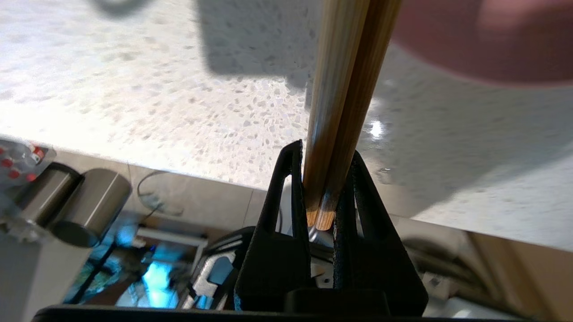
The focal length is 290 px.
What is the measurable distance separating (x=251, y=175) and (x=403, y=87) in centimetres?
10.4

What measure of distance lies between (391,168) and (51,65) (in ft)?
0.636

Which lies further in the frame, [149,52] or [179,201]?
[179,201]

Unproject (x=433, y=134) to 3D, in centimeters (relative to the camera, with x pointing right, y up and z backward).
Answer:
(8.5, 1.7, -17.0)

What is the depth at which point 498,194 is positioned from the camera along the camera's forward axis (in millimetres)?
210

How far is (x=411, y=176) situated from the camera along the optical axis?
194 mm

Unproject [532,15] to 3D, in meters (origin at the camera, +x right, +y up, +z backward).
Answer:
(0.105, 0.064, -0.125)

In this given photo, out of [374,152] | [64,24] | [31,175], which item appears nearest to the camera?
[64,24]

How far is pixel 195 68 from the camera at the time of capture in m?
0.140

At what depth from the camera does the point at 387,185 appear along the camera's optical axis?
0.657 feet

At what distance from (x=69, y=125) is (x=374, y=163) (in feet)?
0.590

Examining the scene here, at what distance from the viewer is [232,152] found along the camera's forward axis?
0.177 m

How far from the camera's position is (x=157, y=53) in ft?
0.442

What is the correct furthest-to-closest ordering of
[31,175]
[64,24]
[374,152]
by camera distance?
[31,175], [374,152], [64,24]

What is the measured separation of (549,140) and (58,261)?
1375mm

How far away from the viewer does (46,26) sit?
125 mm

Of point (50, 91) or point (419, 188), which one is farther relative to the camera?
point (419, 188)

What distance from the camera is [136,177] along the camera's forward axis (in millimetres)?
1176

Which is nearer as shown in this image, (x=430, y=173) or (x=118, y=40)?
(x=118, y=40)

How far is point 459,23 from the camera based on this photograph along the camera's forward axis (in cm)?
12.5

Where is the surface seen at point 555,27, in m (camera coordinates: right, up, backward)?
(0.116, 0.059, -0.127)
